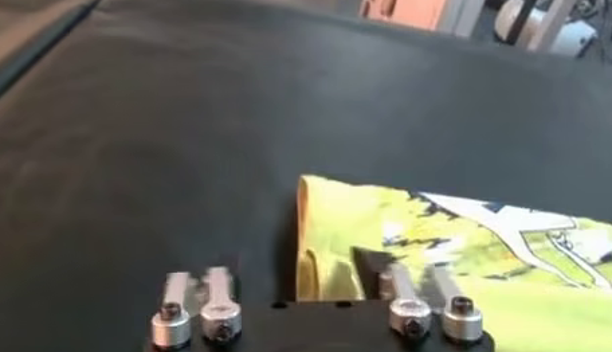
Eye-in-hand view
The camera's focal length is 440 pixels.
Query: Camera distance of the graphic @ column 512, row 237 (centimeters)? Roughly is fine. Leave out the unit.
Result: 30
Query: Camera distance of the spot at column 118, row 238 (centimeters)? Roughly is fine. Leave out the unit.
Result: 26
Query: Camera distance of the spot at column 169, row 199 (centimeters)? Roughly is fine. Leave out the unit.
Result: 29
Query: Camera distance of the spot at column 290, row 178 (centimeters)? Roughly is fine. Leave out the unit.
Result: 33
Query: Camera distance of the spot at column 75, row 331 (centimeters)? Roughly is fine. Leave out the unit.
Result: 21
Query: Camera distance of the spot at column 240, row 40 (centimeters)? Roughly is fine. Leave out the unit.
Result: 47
